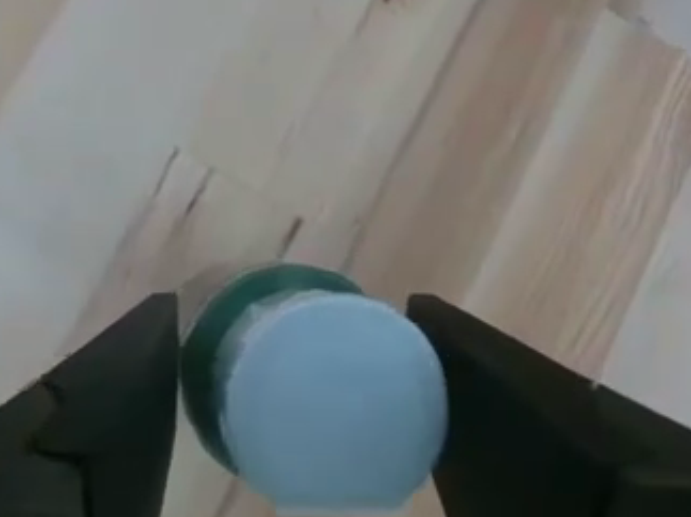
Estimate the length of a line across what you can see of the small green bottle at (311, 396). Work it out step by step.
Physical span: about 2.5 cm
Edges: (246, 479), (384, 305)
Apparent span = sqrt((384 - 246)^2 + (479 - 305)^2) = 222 px
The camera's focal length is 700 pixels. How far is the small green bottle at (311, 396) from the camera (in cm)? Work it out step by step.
Depth = focal length * physical span / apparent span = 700 * 2.5 / 222 = 7.9 cm
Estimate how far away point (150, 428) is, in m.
0.079
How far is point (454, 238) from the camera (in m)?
0.189
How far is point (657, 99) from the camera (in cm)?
20.0
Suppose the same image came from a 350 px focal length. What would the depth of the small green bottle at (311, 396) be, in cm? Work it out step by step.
Depth = focal length * physical span / apparent span = 350 * 2.5 / 222 = 3.9 cm
